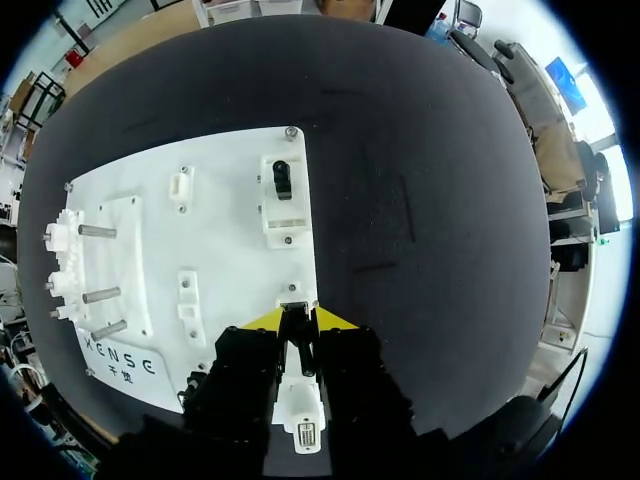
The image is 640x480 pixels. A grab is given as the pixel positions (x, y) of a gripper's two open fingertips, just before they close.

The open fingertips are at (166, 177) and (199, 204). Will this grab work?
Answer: Yes

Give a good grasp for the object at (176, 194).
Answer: [[165, 191], [202, 187]]

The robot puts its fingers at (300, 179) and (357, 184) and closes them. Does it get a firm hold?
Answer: No

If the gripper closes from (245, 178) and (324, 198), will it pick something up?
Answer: Yes

